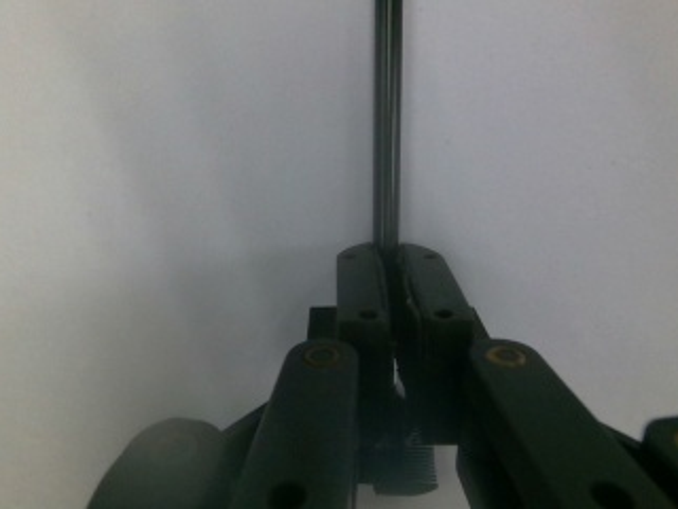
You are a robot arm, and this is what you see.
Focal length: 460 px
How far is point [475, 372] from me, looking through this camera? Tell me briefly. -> Roughly 0.066 m.
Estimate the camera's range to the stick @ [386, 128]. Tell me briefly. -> The camera is 0.101 m from the stick @ [386, 128].
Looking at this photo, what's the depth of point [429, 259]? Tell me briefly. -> About 0.094 m from the camera.
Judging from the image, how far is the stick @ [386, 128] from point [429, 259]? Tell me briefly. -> Roughly 0.031 m in a straight line.
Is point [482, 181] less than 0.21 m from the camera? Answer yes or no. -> Yes.
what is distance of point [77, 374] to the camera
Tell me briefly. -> Estimated at 0.118 m.
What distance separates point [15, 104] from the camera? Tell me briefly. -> It's about 0.106 m away.
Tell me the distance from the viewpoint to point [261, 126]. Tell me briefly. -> 0.104 m or so.
